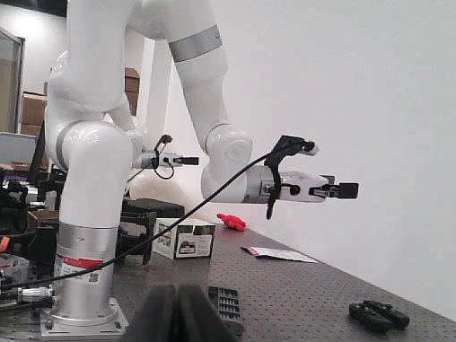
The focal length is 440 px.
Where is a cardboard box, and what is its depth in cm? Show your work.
Location: (34, 103)
Edges: (31, 124), (35, 94)
Apparent span = √((35 − 31)² + (124 − 94)²) = 30 px
Physical span ≈ 28.7 cm
Depth = focal length × physical span ÷ apparent span = 440 × 28.7 ÷ 30 = 420.9 cm
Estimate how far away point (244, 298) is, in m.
0.939
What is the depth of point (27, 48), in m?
5.100
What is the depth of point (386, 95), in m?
1.188
